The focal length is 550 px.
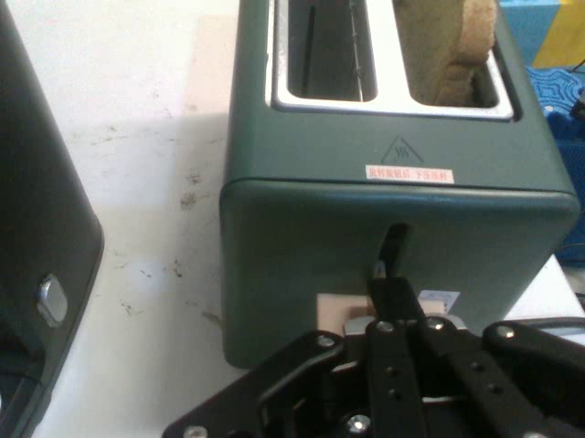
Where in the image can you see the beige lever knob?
[339,314]

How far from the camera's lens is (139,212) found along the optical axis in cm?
36.8

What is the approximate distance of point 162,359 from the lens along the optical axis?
308mm

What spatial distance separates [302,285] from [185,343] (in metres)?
0.117

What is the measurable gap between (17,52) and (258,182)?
4.74 inches

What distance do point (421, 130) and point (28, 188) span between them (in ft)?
0.558

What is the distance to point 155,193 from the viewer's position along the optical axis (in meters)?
0.379

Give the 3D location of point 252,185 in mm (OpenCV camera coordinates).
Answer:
(-14, -11, 186)

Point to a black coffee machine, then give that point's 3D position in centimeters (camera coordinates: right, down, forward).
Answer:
(37, 236), at (-11.8, 0.9, 25.7)

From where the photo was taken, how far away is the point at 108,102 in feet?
1.417

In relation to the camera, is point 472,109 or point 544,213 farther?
point 472,109

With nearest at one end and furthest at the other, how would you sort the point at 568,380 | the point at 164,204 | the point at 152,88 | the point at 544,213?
the point at 568,380
the point at 544,213
the point at 164,204
the point at 152,88

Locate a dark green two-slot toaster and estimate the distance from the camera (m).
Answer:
(385, 192), 0.188 m

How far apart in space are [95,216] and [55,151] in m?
0.078

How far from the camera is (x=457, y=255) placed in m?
0.211

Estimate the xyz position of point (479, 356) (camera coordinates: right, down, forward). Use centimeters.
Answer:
(4.0, 3.0, 12.0)

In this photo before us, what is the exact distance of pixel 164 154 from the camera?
40.3 cm

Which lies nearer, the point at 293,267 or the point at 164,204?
the point at 293,267

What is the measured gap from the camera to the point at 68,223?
0.953 feet

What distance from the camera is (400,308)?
15.5 centimetres
